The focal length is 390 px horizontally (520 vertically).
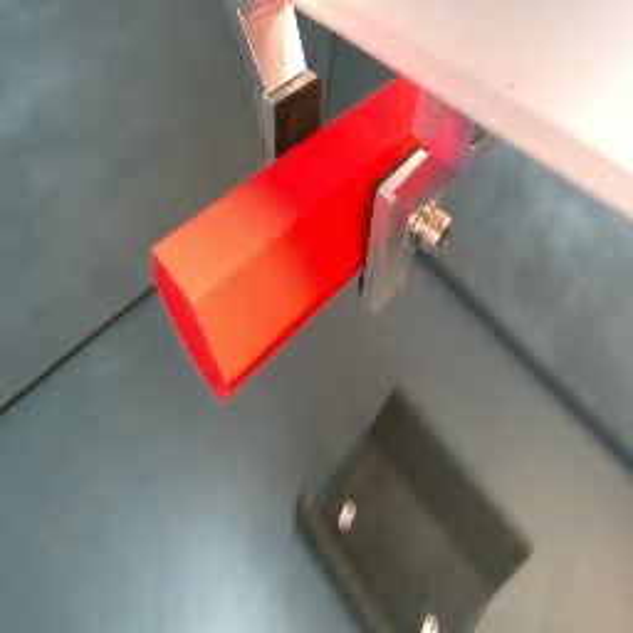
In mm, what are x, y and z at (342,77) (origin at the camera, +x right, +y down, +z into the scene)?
(36, -197, 420)

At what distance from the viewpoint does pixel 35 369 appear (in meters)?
0.32

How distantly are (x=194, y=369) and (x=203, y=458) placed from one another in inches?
2.38

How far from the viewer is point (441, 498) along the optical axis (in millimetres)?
280

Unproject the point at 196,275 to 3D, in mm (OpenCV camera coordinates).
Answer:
(-30, -9, 103)

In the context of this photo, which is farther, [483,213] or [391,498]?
[483,213]

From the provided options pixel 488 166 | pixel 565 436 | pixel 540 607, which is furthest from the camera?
pixel 488 166

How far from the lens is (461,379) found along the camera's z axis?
0.34 meters

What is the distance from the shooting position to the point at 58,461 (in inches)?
11.80

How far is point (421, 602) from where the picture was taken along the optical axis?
264 millimetres

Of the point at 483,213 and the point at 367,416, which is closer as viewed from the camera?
the point at 367,416

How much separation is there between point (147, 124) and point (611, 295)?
40.5 cm

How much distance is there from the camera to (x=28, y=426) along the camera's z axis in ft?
1.02

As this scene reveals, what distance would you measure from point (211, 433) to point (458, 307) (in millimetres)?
242

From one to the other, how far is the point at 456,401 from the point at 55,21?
395mm

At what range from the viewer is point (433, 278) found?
15.03 inches

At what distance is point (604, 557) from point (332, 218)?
1.015 feet

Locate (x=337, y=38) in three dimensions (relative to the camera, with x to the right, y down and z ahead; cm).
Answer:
(3.1, -23.0, 42.0)

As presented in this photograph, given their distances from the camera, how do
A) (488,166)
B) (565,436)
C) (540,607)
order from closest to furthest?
(540,607) < (565,436) < (488,166)

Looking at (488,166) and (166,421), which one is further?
(488,166)

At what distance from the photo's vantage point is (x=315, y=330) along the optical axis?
0.35 metres

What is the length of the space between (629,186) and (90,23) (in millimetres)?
374

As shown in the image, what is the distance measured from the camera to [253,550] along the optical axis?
280 mm
